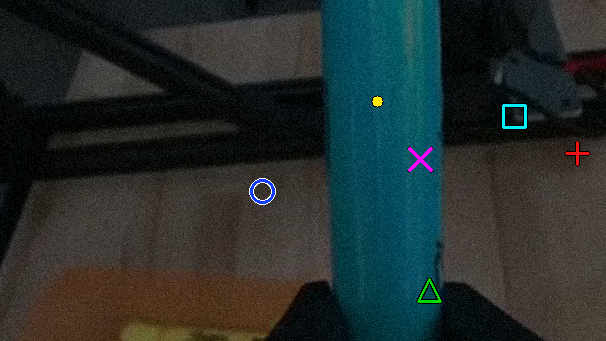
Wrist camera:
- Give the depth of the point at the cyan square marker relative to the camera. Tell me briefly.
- Roughly 51.2 centimetres from the viewpoint.
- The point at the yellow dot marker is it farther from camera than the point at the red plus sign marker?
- nope
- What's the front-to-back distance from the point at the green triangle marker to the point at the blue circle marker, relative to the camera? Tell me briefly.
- I'd say 44.6 centimetres.
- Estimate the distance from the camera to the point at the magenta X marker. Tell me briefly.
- I'd estimate 9.2 centimetres.
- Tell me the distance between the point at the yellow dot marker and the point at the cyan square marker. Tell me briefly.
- I'd say 44.7 centimetres.
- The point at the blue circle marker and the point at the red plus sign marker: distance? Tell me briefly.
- Looks like 23.8 centimetres.
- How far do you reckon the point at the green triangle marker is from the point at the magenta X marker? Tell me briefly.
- Looks like 1.7 centimetres.
